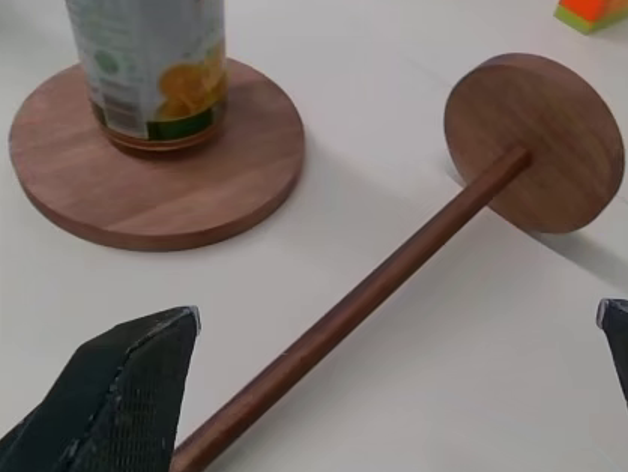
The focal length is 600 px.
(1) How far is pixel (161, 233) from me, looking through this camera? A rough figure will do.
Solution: Looks like 26 centimeters.
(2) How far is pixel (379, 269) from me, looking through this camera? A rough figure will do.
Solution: Looks like 23 centimeters.
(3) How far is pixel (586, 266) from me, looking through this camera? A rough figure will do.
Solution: Looks like 29 centimeters.
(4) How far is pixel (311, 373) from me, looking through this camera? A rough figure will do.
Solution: Looks like 23 centimeters.
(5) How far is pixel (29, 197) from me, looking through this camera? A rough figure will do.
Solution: Looks like 28 centimeters.
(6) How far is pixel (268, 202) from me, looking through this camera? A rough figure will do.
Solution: Looks like 28 centimeters.
